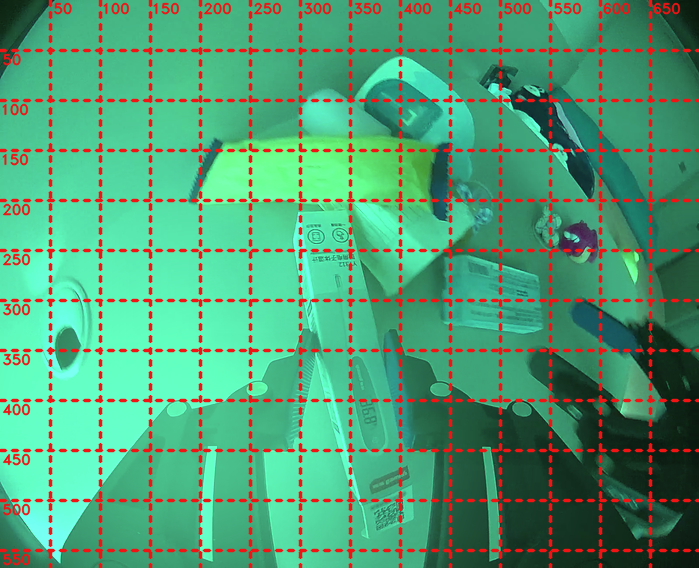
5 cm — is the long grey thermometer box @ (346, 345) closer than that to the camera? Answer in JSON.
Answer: {"answer": false}
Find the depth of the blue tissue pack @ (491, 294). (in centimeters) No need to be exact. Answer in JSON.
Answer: {"answer_cm": 15}
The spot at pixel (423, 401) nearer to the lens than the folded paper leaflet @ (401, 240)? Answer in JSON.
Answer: {"answer": true}
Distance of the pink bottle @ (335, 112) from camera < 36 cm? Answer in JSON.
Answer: {"answer": true}
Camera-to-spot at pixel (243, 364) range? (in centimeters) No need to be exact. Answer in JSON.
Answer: {"answer_cm": 13}
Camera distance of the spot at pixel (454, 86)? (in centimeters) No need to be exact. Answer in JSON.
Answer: {"answer_cm": 29}
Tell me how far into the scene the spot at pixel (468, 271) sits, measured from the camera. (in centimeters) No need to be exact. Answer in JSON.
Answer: {"answer_cm": 15}
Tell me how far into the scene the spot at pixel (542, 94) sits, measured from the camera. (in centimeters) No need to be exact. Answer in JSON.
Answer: {"answer_cm": 38}
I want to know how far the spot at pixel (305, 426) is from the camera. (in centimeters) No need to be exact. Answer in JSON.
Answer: {"answer_cm": 13}
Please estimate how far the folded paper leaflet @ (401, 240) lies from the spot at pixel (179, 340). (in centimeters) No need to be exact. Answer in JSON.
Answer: {"answer_cm": 13}
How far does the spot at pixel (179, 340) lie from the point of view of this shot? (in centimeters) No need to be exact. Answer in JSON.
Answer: {"answer_cm": 12}
